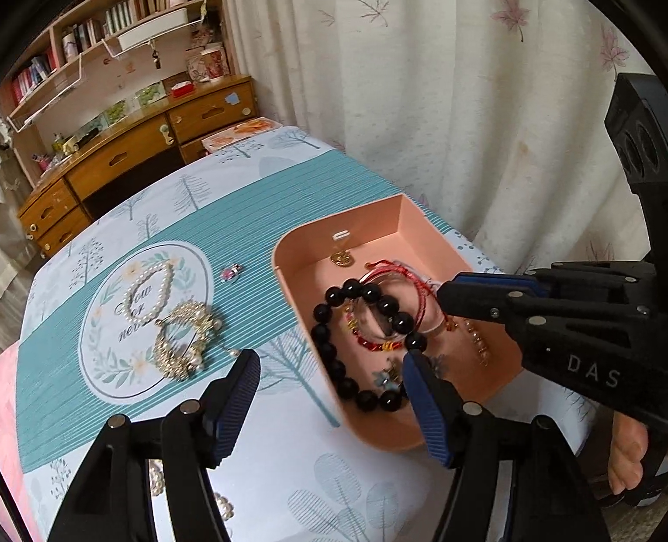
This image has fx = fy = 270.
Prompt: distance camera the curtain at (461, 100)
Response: Approx. 23.7 cm

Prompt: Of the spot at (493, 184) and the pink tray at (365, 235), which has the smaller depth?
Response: The pink tray at (365, 235)

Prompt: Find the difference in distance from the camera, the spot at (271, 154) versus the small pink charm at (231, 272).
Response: Approx. 16.5 cm

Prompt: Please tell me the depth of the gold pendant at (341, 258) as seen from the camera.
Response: Approx. 24.5 cm

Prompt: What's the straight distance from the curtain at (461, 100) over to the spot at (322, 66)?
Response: Approx. 39.3 cm

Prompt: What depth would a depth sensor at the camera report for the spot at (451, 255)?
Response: Approx. 19.5 cm

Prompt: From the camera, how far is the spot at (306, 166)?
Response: Approx. 37.0 cm

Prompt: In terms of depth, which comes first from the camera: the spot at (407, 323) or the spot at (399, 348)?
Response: The spot at (407, 323)

